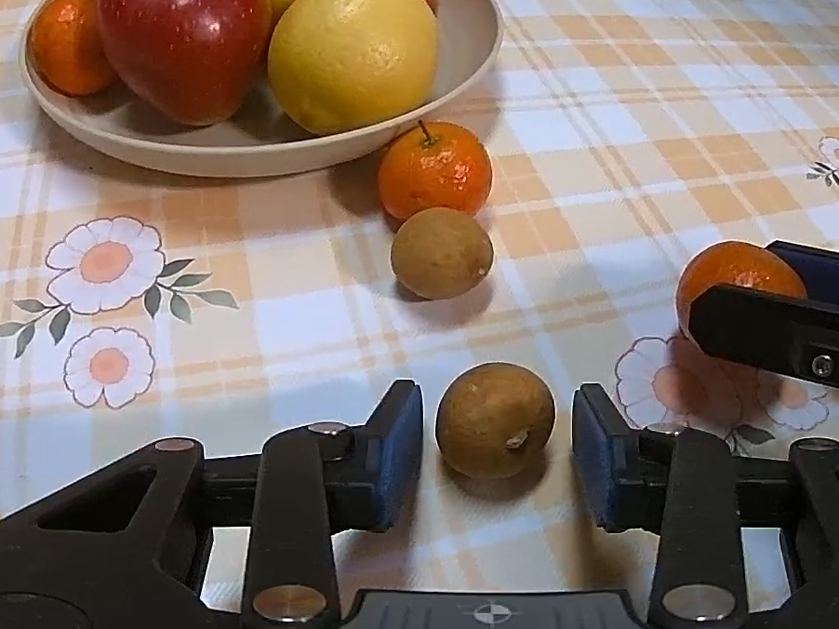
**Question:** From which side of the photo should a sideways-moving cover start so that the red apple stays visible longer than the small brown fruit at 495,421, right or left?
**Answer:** right

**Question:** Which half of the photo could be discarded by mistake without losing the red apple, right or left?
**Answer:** right

